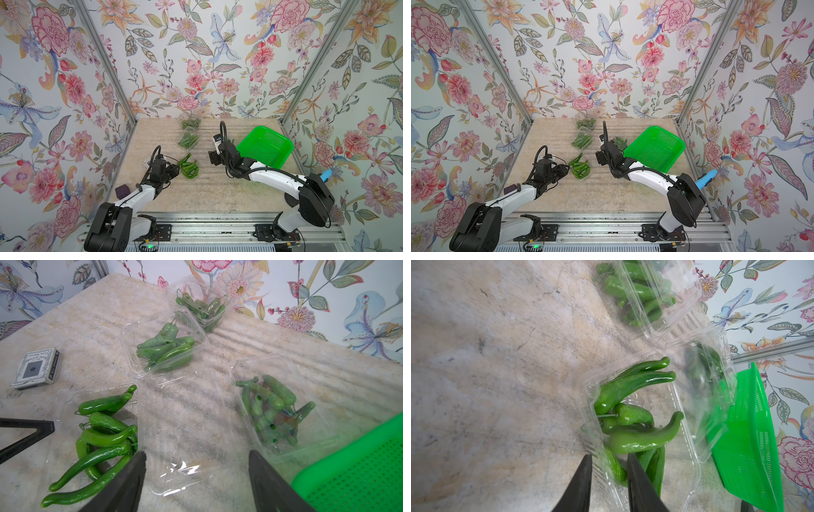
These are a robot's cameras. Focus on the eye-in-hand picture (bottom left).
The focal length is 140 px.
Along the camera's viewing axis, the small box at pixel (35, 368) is 30.5 cm out.
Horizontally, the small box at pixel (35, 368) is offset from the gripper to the left.
